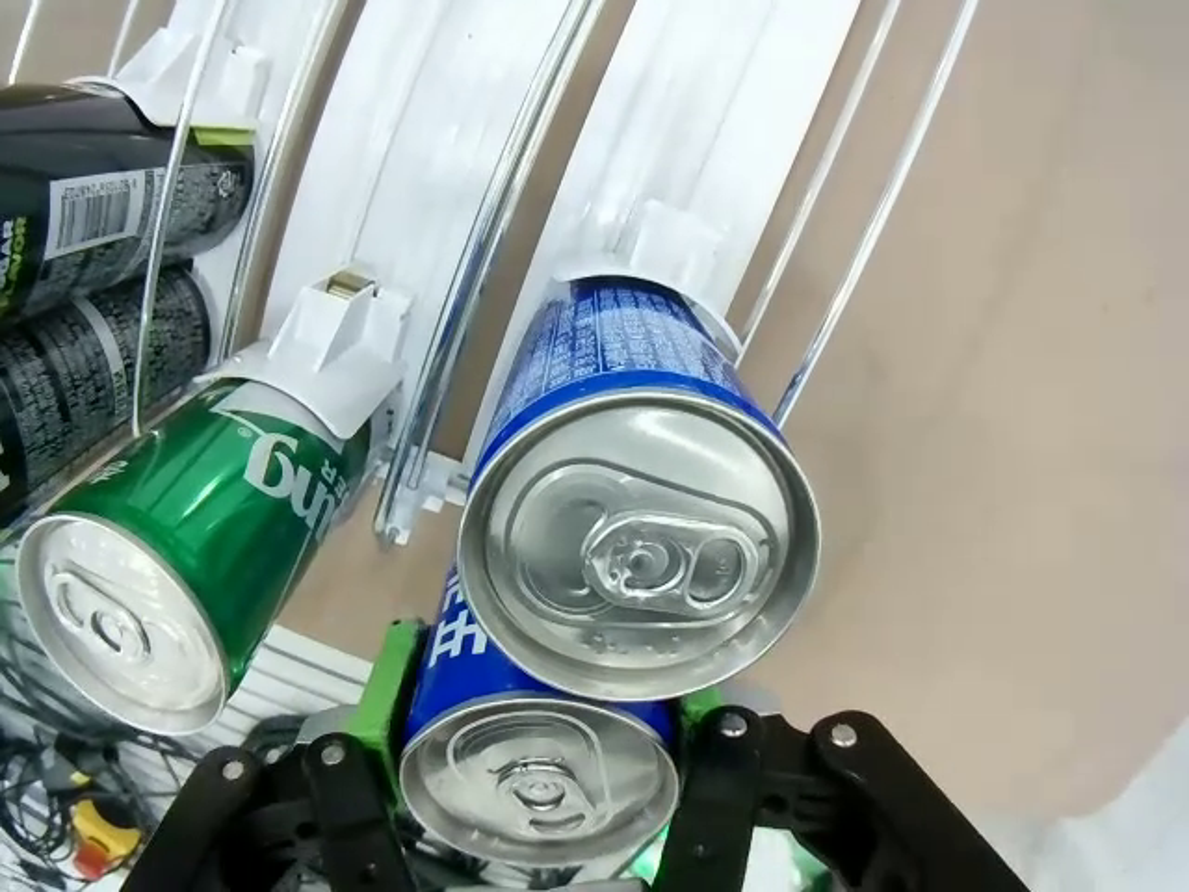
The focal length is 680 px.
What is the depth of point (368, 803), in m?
0.083
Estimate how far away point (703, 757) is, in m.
0.092
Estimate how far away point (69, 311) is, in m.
0.136
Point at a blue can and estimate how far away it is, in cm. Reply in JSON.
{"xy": [641, 537], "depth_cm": 9.2}
